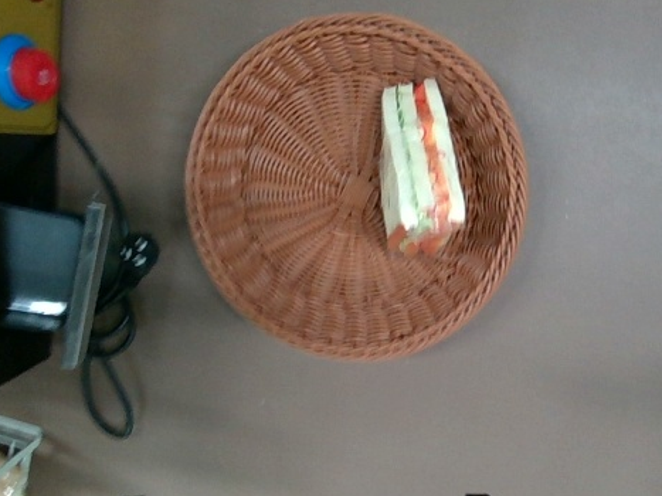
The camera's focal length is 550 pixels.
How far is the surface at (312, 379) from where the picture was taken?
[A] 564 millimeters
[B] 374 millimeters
A

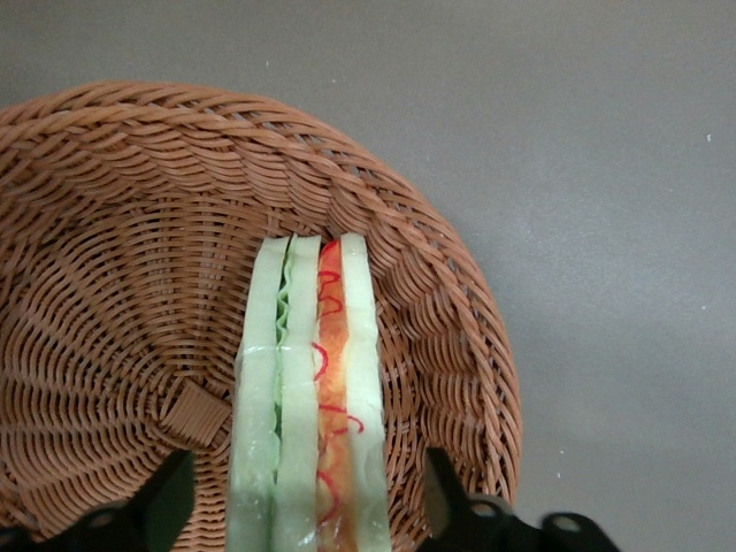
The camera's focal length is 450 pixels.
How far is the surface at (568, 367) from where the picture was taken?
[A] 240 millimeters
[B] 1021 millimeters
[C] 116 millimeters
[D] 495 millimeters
A

